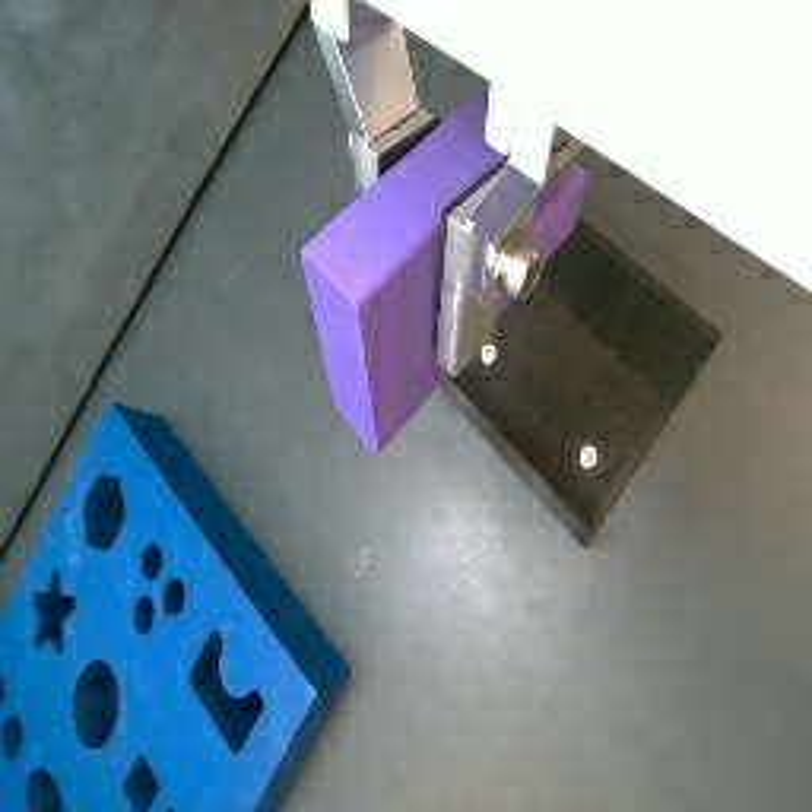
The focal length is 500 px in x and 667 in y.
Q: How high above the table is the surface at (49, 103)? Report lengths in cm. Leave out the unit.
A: 9.1
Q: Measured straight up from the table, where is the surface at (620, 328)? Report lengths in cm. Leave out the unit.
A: 1.7
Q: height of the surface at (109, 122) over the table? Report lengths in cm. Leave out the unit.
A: 6.3
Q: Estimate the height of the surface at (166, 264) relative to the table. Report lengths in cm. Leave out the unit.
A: 0.0
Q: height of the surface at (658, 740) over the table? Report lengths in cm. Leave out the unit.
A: 0.0
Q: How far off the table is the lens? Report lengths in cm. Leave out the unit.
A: 31.5
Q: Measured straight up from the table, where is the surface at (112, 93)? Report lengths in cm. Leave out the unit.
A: 6.9
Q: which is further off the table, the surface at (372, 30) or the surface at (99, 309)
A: surface at (372, 30)
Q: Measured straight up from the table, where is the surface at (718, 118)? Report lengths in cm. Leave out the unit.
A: 24.9
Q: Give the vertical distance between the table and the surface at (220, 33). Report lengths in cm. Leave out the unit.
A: 3.8
